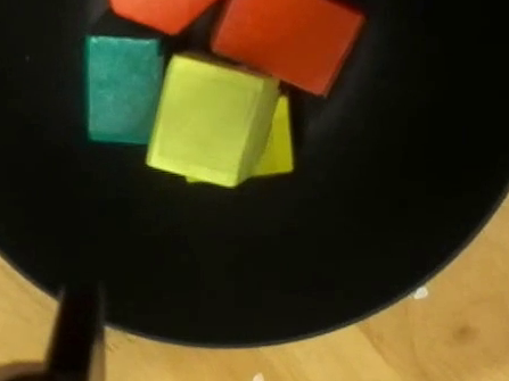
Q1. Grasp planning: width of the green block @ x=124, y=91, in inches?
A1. I'd put it at 0.9 inches.

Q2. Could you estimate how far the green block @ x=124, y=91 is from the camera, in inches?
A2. The camera is 10.3 inches from the green block @ x=124, y=91.

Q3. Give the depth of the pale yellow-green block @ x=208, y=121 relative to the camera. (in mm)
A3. 254 millimetres from the camera.

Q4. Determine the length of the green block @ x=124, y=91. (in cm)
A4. About 3.3 centimetres.

